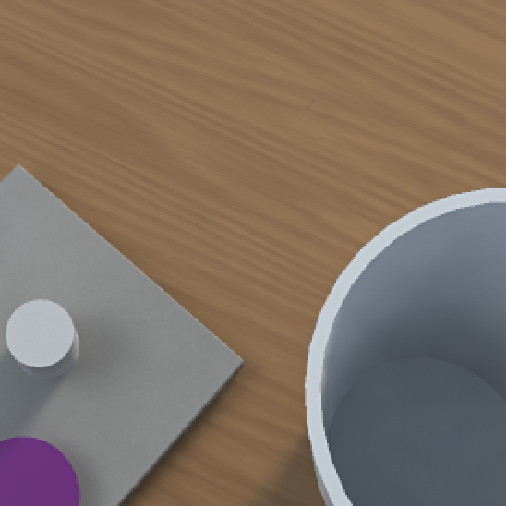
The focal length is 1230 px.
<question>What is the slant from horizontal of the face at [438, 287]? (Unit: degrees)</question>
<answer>Around 83 degrees.</answer>
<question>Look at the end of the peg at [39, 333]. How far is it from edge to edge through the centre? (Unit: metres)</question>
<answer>Around 0.018 m.</answer>
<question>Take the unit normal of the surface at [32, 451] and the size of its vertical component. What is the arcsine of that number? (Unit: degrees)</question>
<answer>Around 90 degrees.</answer>
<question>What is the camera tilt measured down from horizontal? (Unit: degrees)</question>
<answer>Around 75 degrees.</answer>
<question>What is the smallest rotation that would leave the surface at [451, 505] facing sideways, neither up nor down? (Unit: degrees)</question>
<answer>Around 90 degrees.</answer>
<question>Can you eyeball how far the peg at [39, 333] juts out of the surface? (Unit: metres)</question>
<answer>Around 0.021 m.</answer>
